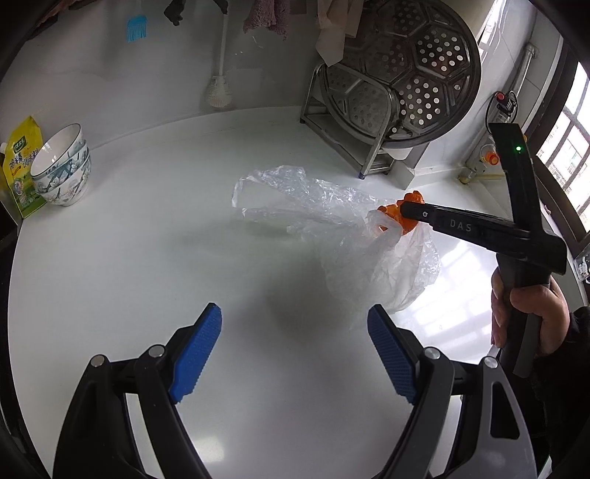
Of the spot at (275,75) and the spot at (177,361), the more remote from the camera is the spot at (275,75).
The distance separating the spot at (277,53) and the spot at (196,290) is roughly 16.5 in.
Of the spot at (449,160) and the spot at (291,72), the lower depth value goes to the spot at (291,72).
